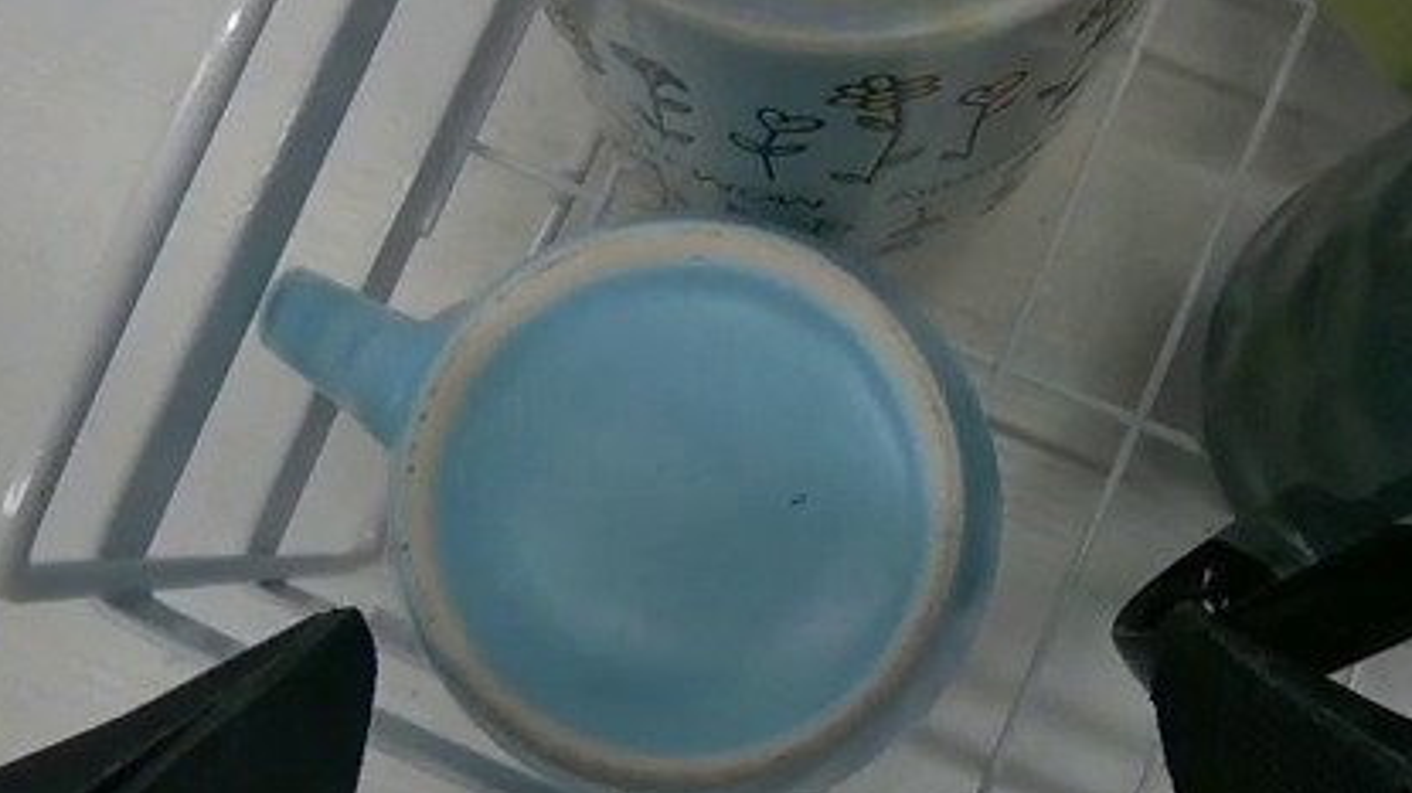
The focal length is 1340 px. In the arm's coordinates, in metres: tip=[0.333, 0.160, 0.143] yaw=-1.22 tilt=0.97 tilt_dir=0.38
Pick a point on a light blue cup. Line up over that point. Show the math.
Light blue cup: pixel (695, 502)
Where the gripper would land: (753, 614)
Error right in the picture: about -0.004 m
Error up in the picture: about 0.011 m
Picture right, in the arm's axes = (cos(yaw), sin(yaw)) = (cos(-1.22), sin(-1.22)) = (0.344, -0.939)
Picture up, in the arm's axes = (-sin(yaw), cos(yaw)) = (0.939, 0.344)
Move = error right * picture right + error up * picture up = -0.004 * (0.344, -0.939) + 0.011 * (0.939, 0.344) = (0.009, 0.008) m
New position = tip + move = (0.333, 0.160) + (0.009, 0.008) = (0.342, 0.168) m
Length of the move = sqrt(0.009^2 + 0.008^2) = 0.012 m
Already lined up (within 0.02 m)? 0.012 < 0.02, so yes
